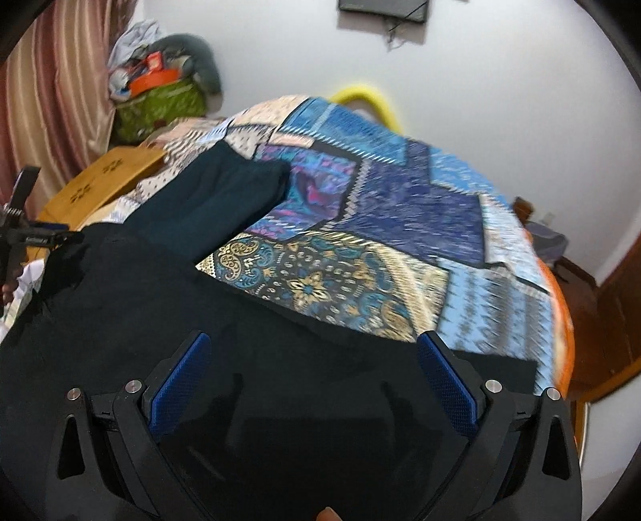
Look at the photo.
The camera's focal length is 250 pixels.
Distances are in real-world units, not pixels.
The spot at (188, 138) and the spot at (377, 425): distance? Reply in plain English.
approx 36.4 in

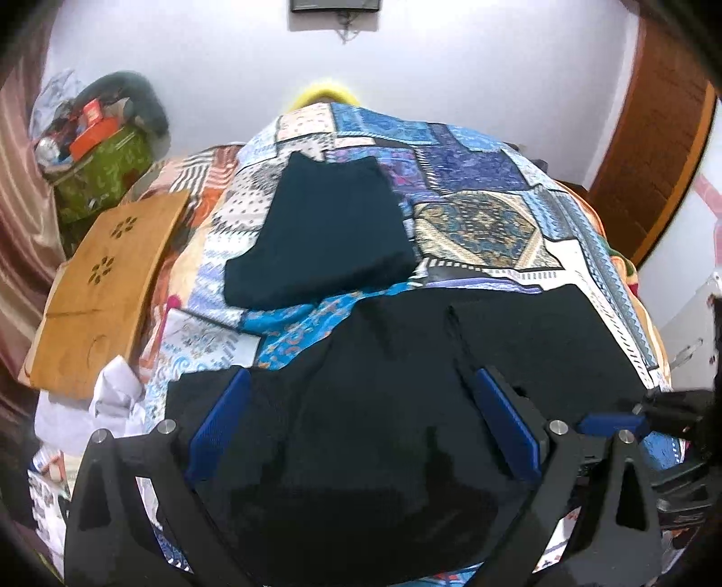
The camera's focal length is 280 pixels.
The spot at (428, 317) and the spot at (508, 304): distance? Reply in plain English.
approx 3.4 in

